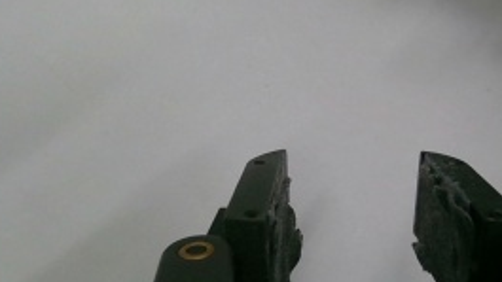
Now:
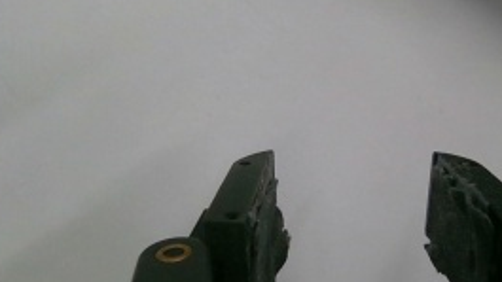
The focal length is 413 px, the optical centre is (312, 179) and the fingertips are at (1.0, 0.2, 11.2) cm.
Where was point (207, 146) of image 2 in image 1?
[227, 149]
